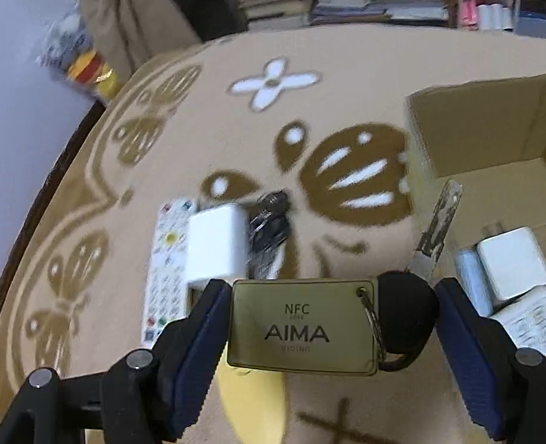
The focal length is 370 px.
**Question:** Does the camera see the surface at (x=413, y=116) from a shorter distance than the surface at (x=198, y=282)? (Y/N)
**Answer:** Y

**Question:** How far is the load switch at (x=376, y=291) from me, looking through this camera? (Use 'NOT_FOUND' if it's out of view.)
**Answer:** NOT_FOUND

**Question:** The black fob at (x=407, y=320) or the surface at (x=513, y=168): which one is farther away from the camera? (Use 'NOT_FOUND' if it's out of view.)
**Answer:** I'd go with the surface at (x=513, y=168).

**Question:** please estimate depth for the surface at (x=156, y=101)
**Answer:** Depth: 51.1 cm.

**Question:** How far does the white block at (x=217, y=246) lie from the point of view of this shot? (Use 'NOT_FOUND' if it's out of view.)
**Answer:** That's 30.4 cm.

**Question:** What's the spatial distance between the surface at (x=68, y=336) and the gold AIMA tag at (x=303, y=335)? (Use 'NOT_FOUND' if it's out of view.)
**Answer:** 34.3 cm or so.

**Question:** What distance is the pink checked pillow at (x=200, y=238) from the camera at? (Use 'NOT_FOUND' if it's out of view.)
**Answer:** NOT_FOUND

